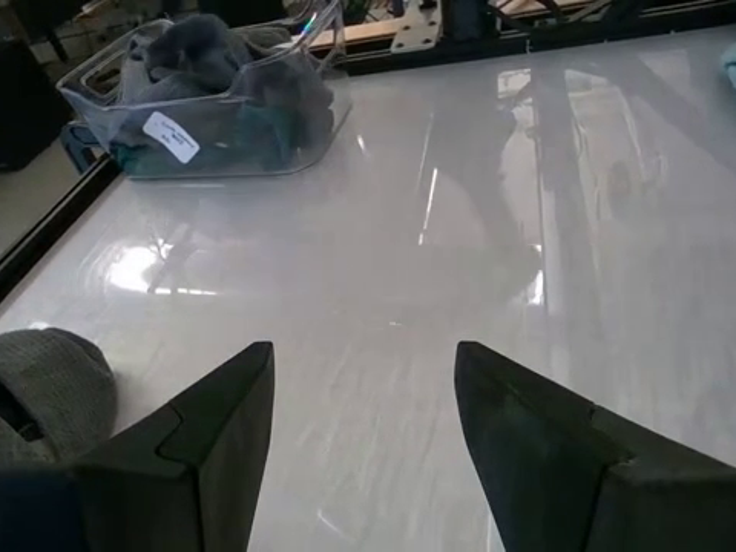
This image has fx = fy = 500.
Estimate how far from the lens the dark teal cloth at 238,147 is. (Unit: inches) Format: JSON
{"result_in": 17.6}

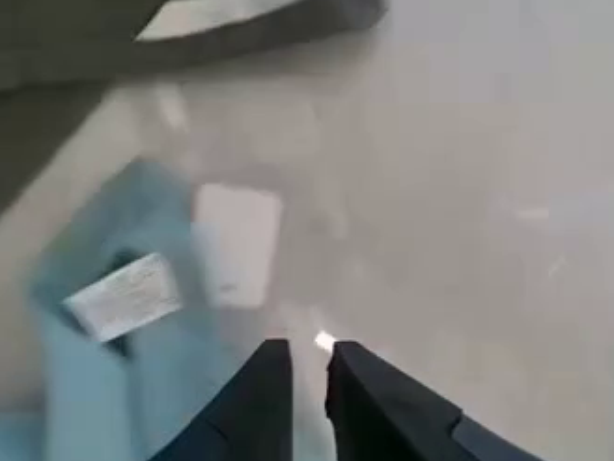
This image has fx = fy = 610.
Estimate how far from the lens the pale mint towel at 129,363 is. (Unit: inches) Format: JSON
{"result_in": 9.2}

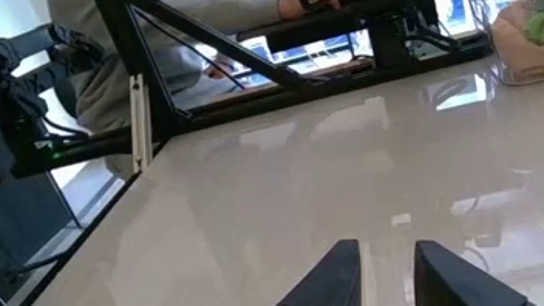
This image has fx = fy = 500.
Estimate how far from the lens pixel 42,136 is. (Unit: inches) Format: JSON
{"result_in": 33.6}

